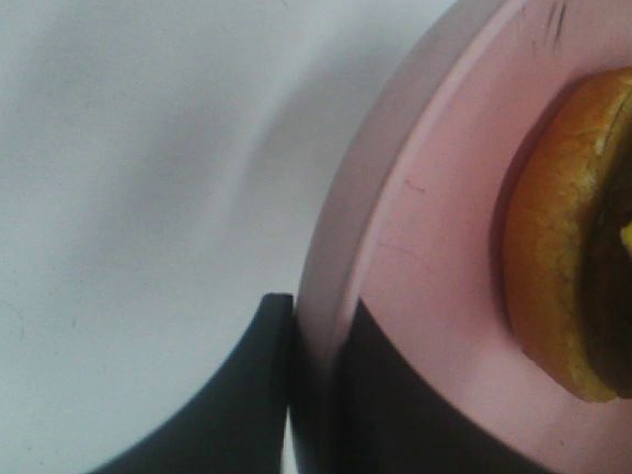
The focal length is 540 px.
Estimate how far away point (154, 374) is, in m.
0.215
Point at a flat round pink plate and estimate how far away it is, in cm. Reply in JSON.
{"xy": [439, 223], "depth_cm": 13.6}
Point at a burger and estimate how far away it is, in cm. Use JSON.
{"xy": [582, 245], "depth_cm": 13.6}
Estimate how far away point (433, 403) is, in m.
0.075
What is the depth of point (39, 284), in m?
0.188
